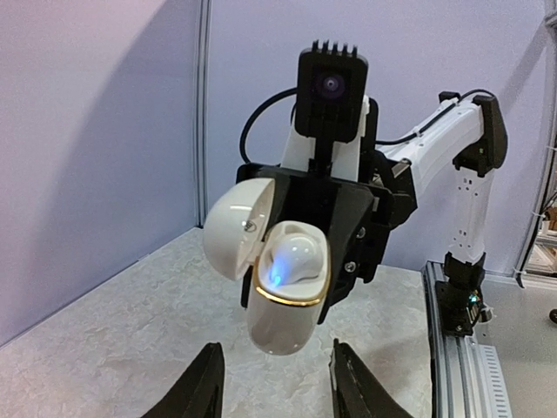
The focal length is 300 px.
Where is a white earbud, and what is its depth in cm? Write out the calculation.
Pixel: (297, 254)
Opposite edges: (273, 262), (320, 252)
Apparent size = √((320 − 273)² + (262 − 252)²) = 48 px
Actual size ≈ 1.4 cm
Depth = focal length × actual size ÷ apparent size = 300 × 1.4 ÷ 48 = 8.8 cm
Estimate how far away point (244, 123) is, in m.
0.86
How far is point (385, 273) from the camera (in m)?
0.72
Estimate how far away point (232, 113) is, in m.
0.87
